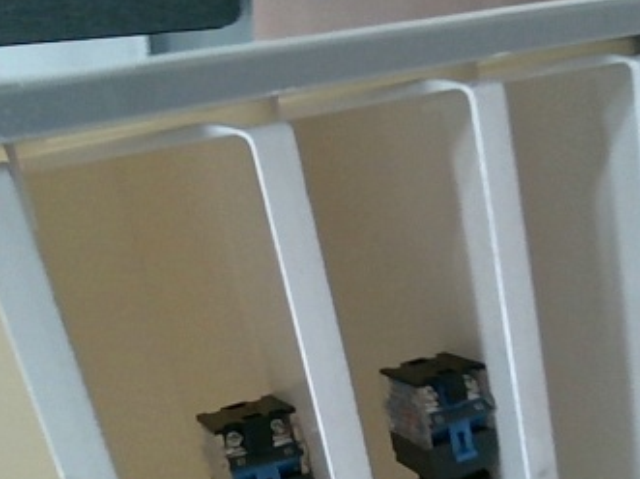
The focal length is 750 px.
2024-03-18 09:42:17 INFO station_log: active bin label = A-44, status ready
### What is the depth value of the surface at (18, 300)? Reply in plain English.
About 18.1cm from the camera.

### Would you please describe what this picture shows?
The picture shows a pale grey rack or bin with upright dividers and beige-looking compartments, two of which hold small black parts with blue pieces and screws.

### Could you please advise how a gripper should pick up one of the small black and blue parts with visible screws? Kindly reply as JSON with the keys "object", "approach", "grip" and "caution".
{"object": "small black and blue part with screws", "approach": "come in slowly through the open space, keeping clear of the pale divider beside it", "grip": "hold the solid outer sides of the body with gentle, even force", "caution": "avoid pressing on the screws or the blue piece"}

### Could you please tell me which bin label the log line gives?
A-44

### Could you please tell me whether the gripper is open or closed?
It can't be determined from this view.

